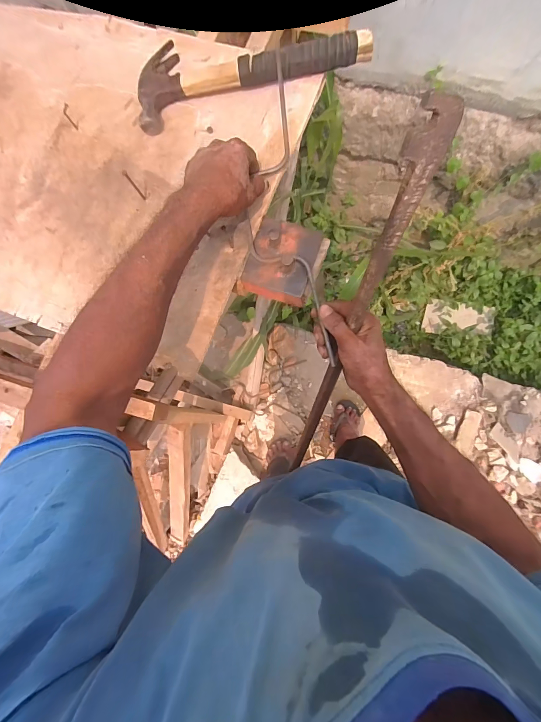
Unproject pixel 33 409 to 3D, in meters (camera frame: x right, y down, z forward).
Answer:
(-0.184, 0.038, 0.262)

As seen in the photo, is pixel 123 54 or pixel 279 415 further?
pixel 279 415

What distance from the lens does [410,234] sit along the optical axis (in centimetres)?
154.4

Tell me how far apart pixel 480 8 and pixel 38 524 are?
1365mm

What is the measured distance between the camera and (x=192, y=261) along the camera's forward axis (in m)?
0.461

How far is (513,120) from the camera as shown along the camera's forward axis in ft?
3.483

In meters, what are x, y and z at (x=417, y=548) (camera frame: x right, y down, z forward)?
(0.109, 0.139, 0.249)

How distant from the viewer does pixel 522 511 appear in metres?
1.227

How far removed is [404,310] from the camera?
1873 millimetres

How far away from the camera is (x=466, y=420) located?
4.217ft

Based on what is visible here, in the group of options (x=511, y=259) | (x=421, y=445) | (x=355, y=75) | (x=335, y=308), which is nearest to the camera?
(x=421, y=445)

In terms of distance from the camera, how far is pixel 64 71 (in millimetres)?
528

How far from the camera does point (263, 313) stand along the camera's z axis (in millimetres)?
1178

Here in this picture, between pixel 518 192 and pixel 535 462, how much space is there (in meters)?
0.972

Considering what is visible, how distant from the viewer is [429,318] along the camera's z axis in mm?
1814

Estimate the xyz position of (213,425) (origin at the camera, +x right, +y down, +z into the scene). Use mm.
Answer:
(-226, 259, 1341)

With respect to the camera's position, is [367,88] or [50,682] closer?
[50,682]

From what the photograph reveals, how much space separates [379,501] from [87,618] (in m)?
0.287

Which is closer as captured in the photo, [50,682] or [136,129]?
[50,682]

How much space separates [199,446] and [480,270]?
55.43 inches

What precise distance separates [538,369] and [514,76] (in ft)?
3.699

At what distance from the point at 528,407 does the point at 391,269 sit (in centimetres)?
83.9

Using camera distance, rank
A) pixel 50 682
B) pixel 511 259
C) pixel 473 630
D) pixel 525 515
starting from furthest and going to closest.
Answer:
pixel 511 259, pixel 525 515, pixel 473 630, pixel 50 682
